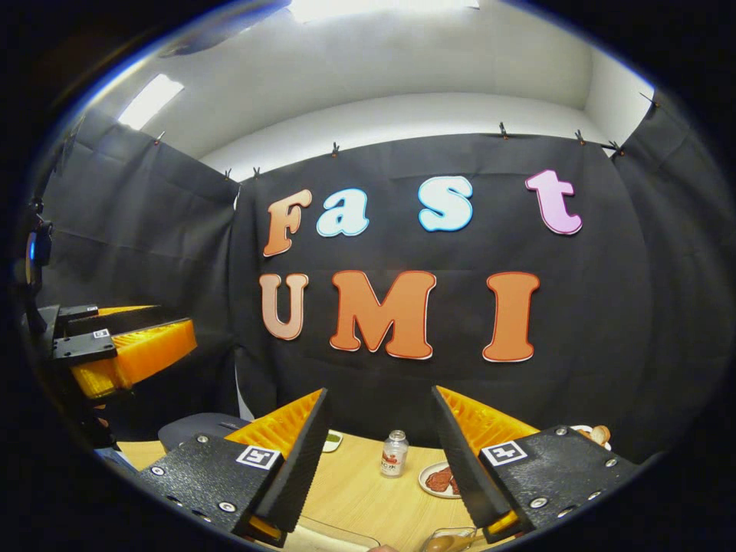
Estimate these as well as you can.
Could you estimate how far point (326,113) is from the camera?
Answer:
126.9 cm
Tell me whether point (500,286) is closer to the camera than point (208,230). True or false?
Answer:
true
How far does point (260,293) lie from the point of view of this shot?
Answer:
105.3 cm
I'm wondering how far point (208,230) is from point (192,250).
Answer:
15.1 cm
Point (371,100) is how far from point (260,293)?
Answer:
149.5 cm
